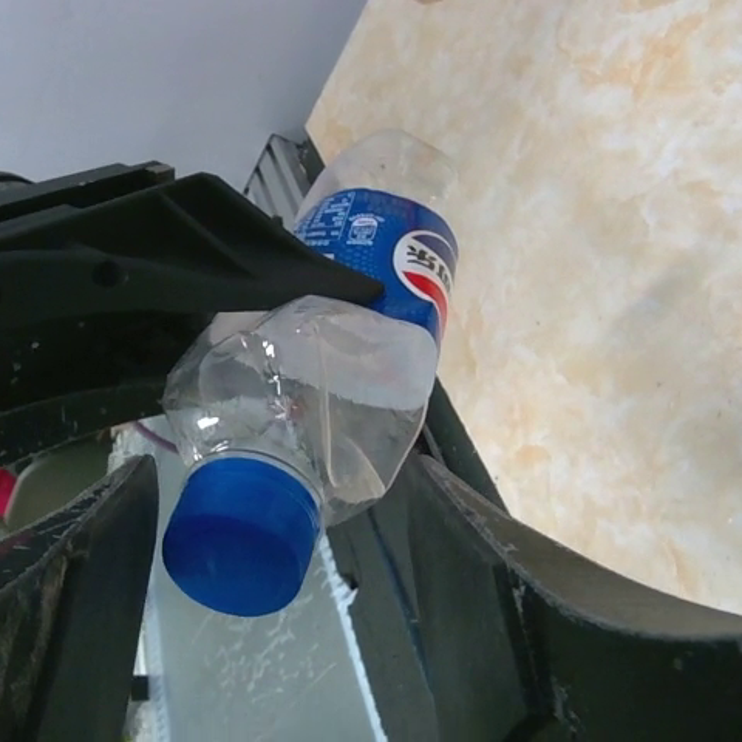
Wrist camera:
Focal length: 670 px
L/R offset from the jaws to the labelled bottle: Right: 4mm.
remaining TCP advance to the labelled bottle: 21mm.
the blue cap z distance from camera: 126mm.
